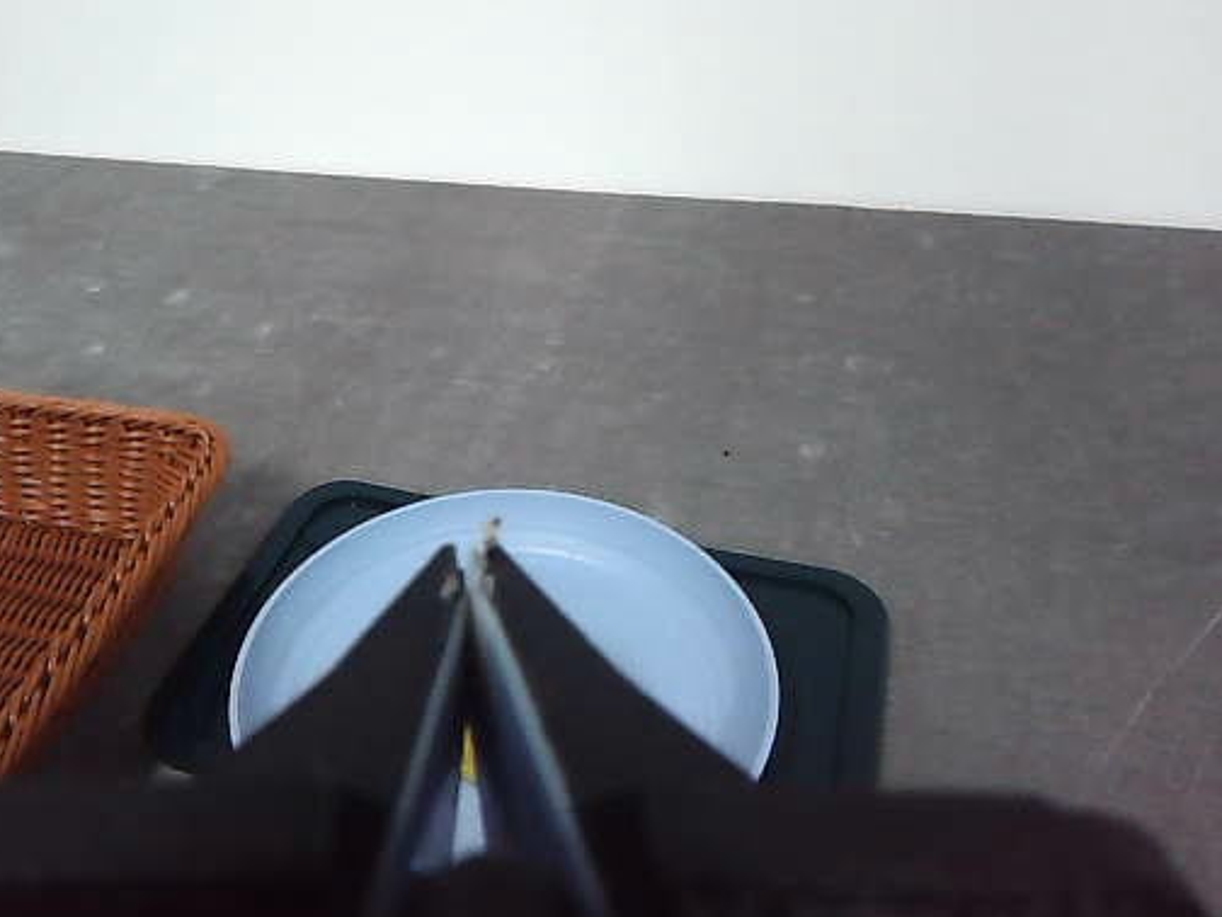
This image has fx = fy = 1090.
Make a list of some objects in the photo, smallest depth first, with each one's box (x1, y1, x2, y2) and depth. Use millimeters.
1. black tray: [148, 480, 887, 786]; 439 mm
2. light blue plate: [228, 490, 778, 776]; 444 mm

